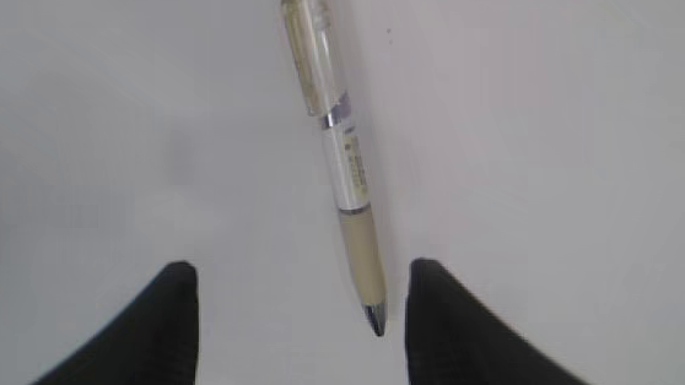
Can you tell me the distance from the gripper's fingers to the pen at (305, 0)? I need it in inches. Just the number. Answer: 4.2
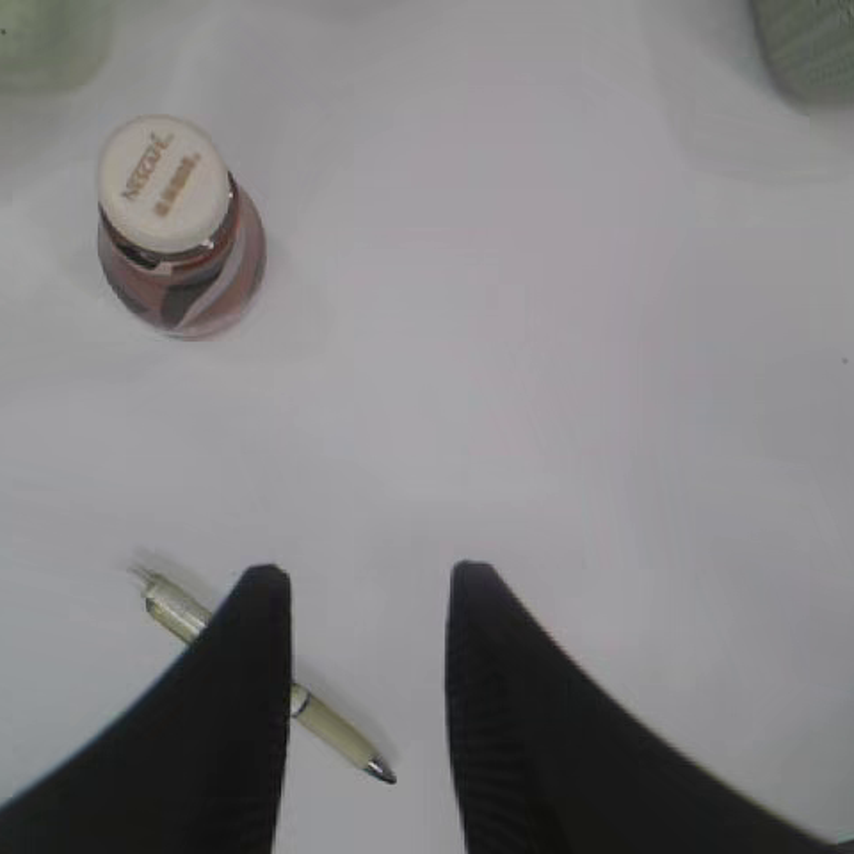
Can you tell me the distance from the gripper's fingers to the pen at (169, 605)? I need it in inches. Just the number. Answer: 10.2
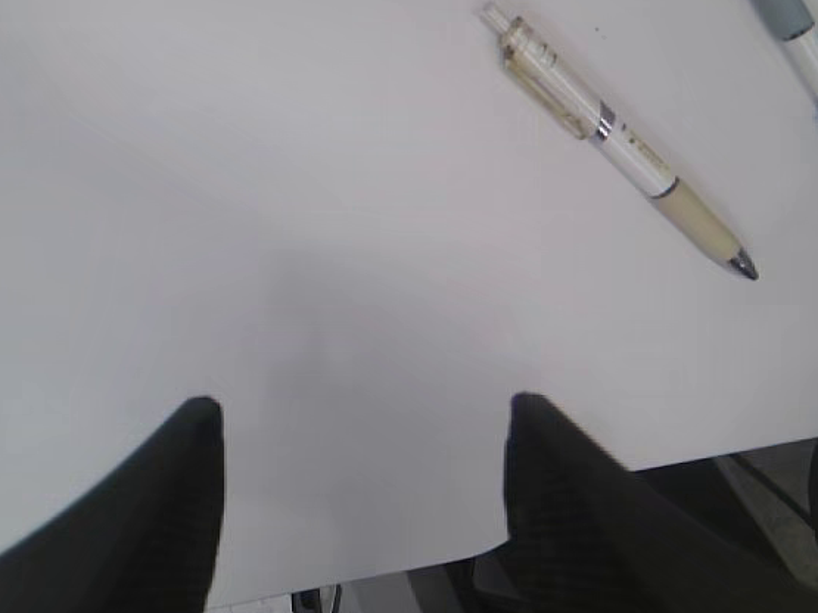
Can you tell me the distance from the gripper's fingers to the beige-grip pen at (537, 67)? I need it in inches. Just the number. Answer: 7.1
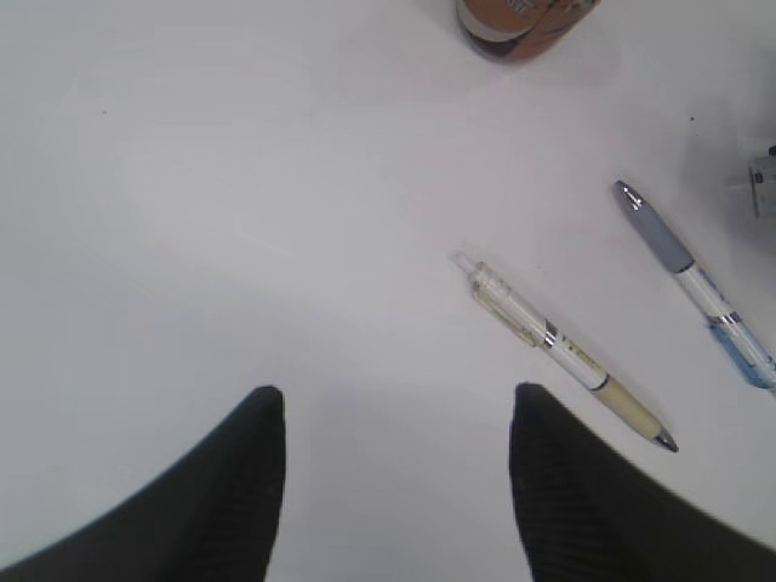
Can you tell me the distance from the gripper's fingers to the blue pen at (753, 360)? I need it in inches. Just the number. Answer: 10.6
